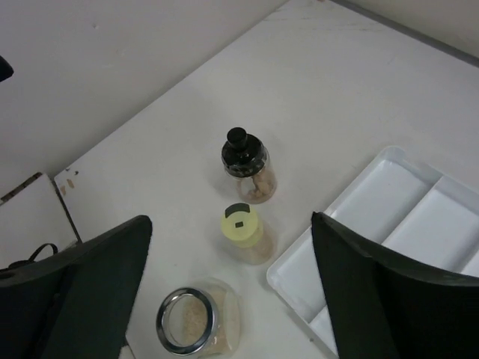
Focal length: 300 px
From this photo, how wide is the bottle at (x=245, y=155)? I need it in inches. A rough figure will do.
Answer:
I'd estimate 2 inches.
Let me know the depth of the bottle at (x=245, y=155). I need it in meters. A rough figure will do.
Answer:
Roughly 0.38 meters.
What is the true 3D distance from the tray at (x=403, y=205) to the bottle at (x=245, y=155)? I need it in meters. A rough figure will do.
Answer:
Looks like 0.23 meters.
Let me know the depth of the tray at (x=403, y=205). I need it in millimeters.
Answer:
Roughly 407 millimeters.
